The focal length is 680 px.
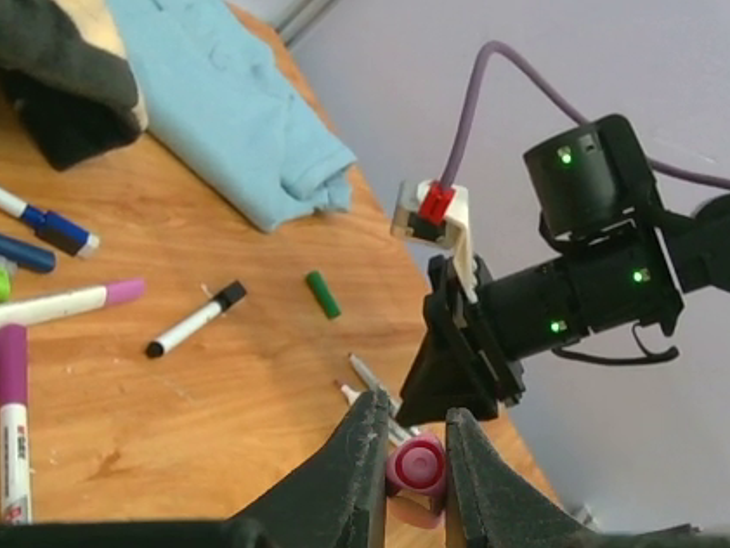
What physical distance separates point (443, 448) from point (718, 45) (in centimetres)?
73.5

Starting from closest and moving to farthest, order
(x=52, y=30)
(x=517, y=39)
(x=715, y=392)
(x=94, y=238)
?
(x=52, y=30), (x=94, y=238), (x=715, y=392), (x=517, y=39)

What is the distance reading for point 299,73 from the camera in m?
0.882

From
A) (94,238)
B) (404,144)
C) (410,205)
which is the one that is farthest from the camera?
(404,144)

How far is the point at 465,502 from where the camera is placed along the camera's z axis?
3.46 inches

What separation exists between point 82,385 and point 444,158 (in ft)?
1.970

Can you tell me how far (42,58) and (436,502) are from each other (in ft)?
0.954

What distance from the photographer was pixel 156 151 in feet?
1.685

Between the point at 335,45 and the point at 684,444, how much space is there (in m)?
0.661

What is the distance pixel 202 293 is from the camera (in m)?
0.452

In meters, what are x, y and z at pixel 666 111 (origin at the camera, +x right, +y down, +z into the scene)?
(0.329, -0.177, 0.729)

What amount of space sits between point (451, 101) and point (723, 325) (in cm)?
41.3

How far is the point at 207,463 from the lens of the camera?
0.362 meters

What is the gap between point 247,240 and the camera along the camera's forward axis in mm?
537

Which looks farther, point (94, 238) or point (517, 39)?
point (517, 39)

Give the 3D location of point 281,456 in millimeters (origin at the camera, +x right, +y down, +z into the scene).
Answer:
(-51, 112, 411)

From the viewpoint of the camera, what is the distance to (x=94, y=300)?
1.192ft

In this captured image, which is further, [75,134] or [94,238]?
[75,134]

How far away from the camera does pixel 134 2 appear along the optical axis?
0.560 m

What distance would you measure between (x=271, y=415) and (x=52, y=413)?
0.476 ft

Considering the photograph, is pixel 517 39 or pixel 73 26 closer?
pixel 73 26

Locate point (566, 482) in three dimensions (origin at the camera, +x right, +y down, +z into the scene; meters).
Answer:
(0.240, 0.249, 0.773)

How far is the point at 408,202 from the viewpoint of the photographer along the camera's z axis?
1.367ft
